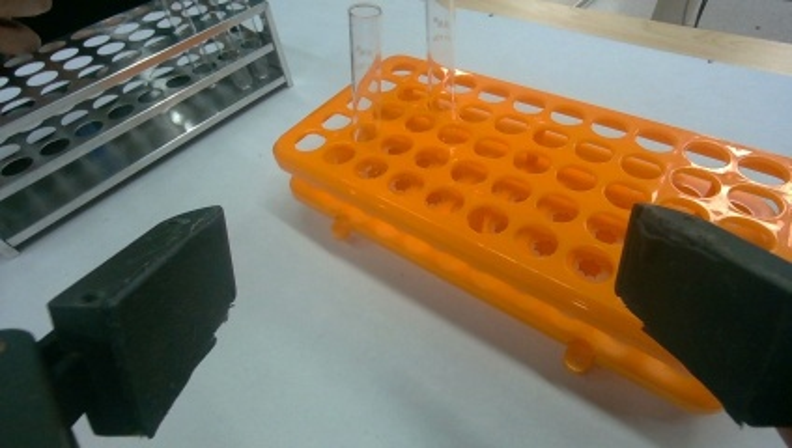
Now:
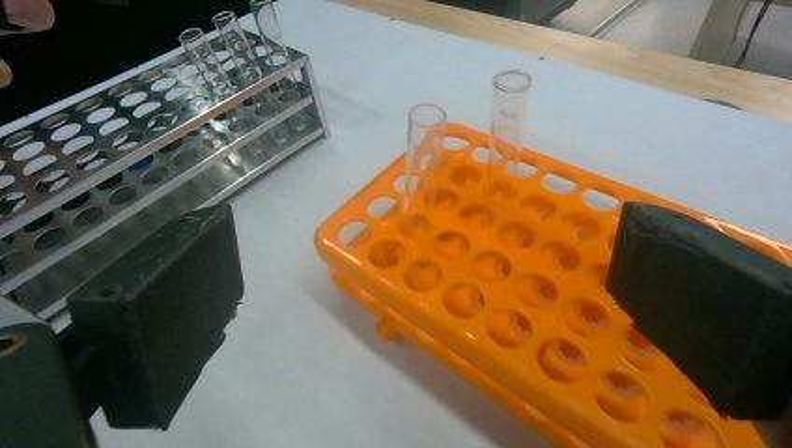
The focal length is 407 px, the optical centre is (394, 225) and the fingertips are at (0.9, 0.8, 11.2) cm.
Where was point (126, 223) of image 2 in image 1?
[88, 156]
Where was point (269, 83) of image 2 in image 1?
[231, 25]
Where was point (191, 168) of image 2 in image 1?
[155, 105]
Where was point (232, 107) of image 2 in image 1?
[195, 46]
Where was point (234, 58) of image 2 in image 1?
[197, 5]
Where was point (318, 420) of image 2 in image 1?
[280, 311]
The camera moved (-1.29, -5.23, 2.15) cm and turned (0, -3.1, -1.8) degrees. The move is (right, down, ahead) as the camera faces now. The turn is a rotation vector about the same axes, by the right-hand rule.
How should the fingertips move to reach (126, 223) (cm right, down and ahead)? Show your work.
Match in image 1: (88, 156)
Lens distortion: small
With the camera's turn undone = (88, 156) rotated by (0, 3.1, 1.8) degrees = (123, 150)
Shift in y = 150 - 223 = -73 px
Pixels from centre = 150 - 225 = -75 px
Depth = (focal length · move down - pixels from centre · move ahead) / shift = (407 · (-5.23) - (-75) · 2.15) / (-73) = (-2128.61 - (-161.25)) / (-73) = -1967.36 / (-73) = 27.0 cm
Right of the camera ≈ -18.0 cm
Down from the camera ≈ -0.1 cm
Offset = (right, down, depth) - fingertips = (-18.0, -0.1, 27.0) - (0.9, 0.8, 11.2) = (-18.9, -0.9, 15.8) cm
Is that point where the fingertips would close? no
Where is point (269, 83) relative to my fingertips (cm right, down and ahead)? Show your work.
Match in image 1: (231, 25)
Lens distortion: small
With the camera's turn undone = (231, 25) rotated by (0, 3.1, 1.8) degrees = (262, 24)
Shift in y = 24 - 83 = -59 px
Pixels from centre = 24 - 225 = -201 px
Depth = (focal length · move down - pixels from centre · move ahead) / shift = (407 · (-5.23) - (-201) · 2.15) / (-59) = (-2128.61 - (-432.15)) / (-59) = -1696.46 / (-59) = 28.8 cm
Right of the camera = (x - centre x) · depth / focal length = (269 - 394) · 28.8 / 407 = -8.8 cm
Down from the camera = (y - centre y) · depth / focal length = (83 - 225) · 28.8 / 407 = -10.0 cm
Offset = (right, down, depth) - fingertips = (-8.8, -10.0, 28.8) - (0.9, 0.8, 11.2) = (-9.7, -10.8, 17.6) cm
Is that point where the fingertips would close? no
